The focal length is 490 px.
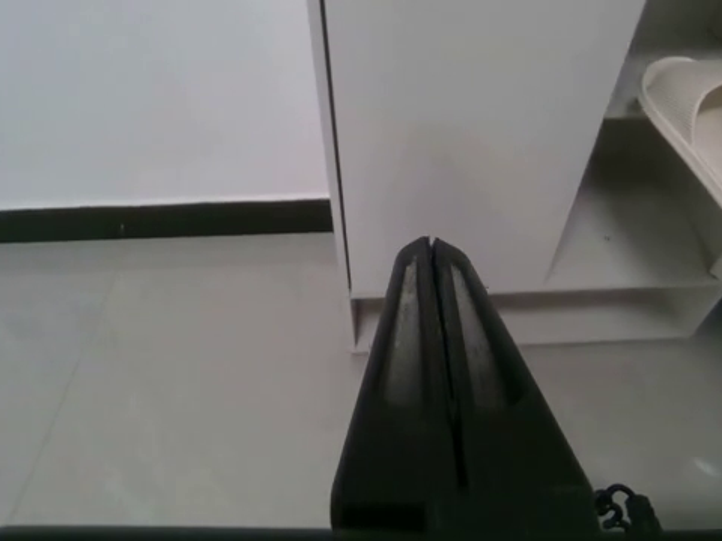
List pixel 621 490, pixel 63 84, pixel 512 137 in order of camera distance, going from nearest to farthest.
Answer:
1. pixel 512 137
2. pixel 621 490
3. pixel 63 84

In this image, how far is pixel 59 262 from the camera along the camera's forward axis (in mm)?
757

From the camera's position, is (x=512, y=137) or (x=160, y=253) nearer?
(x=512, y=137)

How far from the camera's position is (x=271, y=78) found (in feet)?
2.000

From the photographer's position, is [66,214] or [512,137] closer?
[512,137]

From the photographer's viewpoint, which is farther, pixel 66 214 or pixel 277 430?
pixel 66 214

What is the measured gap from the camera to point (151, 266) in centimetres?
74.3

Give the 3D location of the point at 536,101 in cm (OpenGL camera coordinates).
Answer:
(13.7, 13.2, -37.2)

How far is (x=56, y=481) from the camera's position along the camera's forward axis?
56.2 cm

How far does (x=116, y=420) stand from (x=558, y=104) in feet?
1.961

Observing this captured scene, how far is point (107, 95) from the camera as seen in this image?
625 millimetres

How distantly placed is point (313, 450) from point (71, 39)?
554 millimetres

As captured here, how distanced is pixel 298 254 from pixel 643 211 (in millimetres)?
482

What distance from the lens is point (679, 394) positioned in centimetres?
59.9

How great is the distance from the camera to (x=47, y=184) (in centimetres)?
71.6

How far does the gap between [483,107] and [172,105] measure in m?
0.432

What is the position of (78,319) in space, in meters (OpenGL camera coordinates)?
(-0.393, -0.068, -0.695)

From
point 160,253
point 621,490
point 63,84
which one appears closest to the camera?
point 621,490

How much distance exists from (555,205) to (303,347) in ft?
1.210

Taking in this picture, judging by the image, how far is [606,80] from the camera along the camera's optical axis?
36.0 cm

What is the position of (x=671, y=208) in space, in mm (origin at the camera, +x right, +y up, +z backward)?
(408, 82, -612)

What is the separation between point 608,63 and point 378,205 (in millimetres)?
214

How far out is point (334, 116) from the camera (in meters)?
0.379
